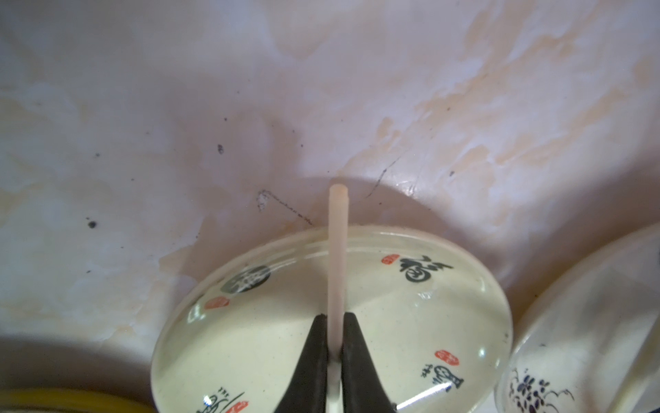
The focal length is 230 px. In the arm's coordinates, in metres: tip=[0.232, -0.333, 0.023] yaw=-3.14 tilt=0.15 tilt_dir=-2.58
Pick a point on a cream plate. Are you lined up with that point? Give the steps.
Cream plate: pixel (427, 300)
Going straight down, the gripper lands at: (332, 328)
Gap right in the image ≈ 0.045 m
Gap up in the image ≈ 0.001 m
Image right, in the arm's axes = (cos(yaw), sin(yaw)) = (cos(-3.14), sin(-3.14)) = (-1.000, -0.002)
Image up, in the arm's axes = (-sin(yaw), cos(yaw)) = (0.002, -1.000)
Move = gap right × image right + gap up × image up = 0.045 × (-1.000, -0.002) + 0.001 × (0.002, -1.000) = (-0.045, -0.001) m
New position = tip + move = (0.232, -0.333) + (-0.045, -0.001) = (0.187, -0.334) m
Length of the move = √((-0.045)² + (-0.001)²) = 0.045 m
Lined up (within 0.02 m)? 0.045 ≥ 0.02, so no
